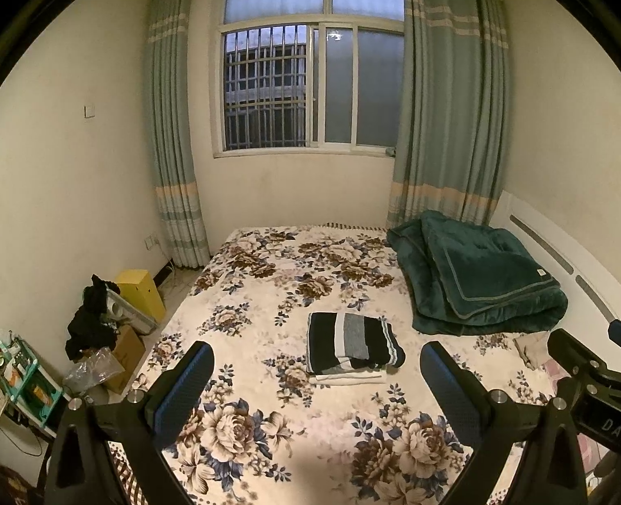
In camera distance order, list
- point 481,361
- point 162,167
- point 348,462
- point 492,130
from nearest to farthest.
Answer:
point 348,462 < point 481,361 < point 492,130 < point 162,167

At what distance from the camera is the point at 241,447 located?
0.465m

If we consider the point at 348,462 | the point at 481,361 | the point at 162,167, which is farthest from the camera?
the point at 162,167

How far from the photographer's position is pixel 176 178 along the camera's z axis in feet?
5.047

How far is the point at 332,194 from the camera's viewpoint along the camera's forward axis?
1582mm

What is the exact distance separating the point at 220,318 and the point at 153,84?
5.144ft

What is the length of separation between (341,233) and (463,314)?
848mm

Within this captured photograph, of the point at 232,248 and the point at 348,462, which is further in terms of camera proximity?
the point at 232,248

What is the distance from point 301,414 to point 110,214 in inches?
62.79

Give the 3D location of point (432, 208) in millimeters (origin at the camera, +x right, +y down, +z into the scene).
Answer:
(782, -296, 1464)

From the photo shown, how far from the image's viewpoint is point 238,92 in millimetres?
1440

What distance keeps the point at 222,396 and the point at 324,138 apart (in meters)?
1.520

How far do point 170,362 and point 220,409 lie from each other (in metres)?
0.284

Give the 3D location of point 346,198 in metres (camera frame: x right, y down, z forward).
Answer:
(0.232, -0.351, 1.581)

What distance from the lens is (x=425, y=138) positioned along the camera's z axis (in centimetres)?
125.2

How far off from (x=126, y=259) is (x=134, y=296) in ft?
1.046

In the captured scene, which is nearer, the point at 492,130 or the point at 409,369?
the point at 409,369

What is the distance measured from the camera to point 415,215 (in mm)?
1494

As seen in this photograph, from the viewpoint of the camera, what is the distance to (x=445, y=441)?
459mm

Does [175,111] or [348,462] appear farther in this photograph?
[175,111]

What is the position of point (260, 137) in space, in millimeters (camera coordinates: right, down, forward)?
(-350, -816, 1611)

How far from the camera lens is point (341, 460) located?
44.5cm

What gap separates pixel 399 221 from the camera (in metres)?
1.533
